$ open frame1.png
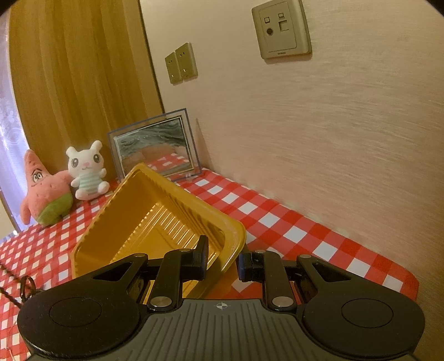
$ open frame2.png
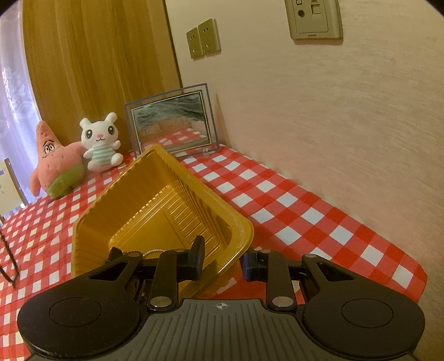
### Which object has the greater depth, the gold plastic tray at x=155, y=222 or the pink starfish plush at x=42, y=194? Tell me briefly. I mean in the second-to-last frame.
The pink starfish plush lies farther out.

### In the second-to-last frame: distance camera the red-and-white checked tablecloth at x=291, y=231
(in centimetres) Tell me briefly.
31.0cm from the camera.

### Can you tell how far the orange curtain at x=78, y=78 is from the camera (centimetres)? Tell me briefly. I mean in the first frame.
48.9cm.

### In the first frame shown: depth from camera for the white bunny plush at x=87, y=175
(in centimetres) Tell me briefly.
Roughly 53.9cm.

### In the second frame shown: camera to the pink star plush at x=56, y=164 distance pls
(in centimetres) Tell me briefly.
46.1cm or so.

